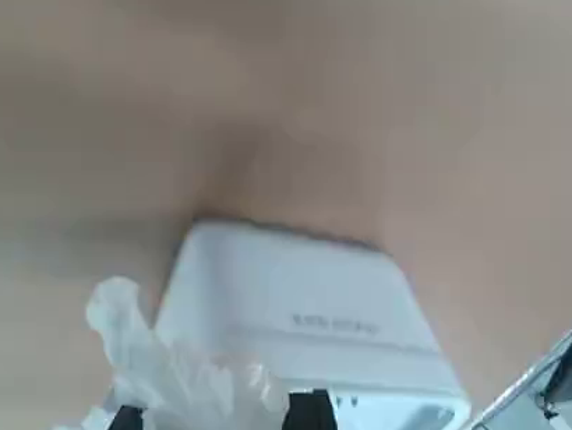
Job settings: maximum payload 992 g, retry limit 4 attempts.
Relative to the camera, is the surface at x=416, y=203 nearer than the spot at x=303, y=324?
no
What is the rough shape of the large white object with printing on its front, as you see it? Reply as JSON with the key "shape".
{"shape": "rounded trapezoid"}
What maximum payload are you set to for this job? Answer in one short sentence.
The maximum payload is 992 g.
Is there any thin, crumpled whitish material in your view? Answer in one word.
Yes
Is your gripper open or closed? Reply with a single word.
Open
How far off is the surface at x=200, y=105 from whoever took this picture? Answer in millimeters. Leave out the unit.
266
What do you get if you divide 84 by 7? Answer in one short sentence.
84 divided by 7 is 12.
